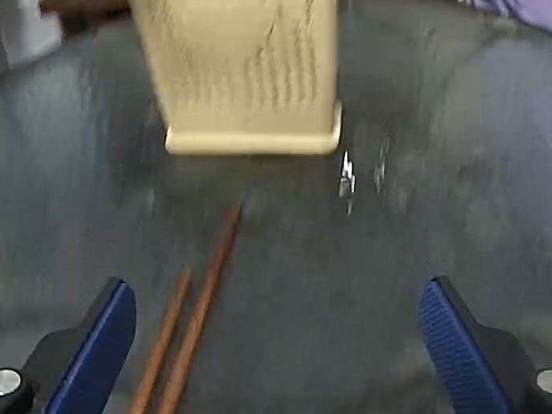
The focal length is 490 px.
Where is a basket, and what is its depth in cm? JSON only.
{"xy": [239, 12], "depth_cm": 30.5}
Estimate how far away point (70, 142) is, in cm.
40.7
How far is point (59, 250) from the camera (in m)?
0.299
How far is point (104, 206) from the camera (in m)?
0.333
